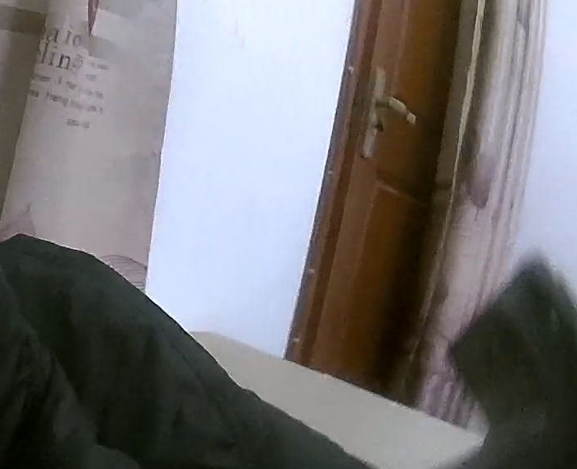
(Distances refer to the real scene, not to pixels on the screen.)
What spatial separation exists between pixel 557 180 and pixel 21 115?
4.531 feet

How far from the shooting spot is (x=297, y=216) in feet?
3.46

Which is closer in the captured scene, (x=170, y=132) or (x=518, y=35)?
(x=170, y=132)

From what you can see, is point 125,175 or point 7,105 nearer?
point 7,105

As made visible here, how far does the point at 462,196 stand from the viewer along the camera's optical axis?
52.70 inches

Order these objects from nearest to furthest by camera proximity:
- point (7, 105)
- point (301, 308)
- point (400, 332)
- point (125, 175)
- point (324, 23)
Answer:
point (7, 105), point (125, 175), point (324, 23), point (301, 308), point (400, 332)

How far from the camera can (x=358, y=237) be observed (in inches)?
47.12

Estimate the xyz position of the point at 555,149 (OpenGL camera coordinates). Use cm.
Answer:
(71.1, 25.1, -152.8)

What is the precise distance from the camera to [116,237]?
2.321ft

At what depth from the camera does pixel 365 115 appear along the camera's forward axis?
3.612 ft

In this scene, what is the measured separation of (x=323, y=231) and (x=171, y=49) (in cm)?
51.2

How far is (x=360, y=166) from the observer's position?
3.721ft

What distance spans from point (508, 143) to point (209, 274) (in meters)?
0.85

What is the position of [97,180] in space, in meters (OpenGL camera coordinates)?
(-0.203, 0.062, -0.646)

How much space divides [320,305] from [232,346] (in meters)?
0.35

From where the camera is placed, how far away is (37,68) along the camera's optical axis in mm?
525

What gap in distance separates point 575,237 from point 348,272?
743 mm

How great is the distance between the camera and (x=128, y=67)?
25.06 inches

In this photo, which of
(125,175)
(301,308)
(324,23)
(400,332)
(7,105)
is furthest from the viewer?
(400,332)

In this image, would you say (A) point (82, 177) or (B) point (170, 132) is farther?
(B) point (170, 132)

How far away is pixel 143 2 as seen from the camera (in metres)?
0.63

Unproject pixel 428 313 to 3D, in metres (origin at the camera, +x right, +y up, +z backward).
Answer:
(0.324, -0.172, -1.395)

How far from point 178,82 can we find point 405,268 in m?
0.80
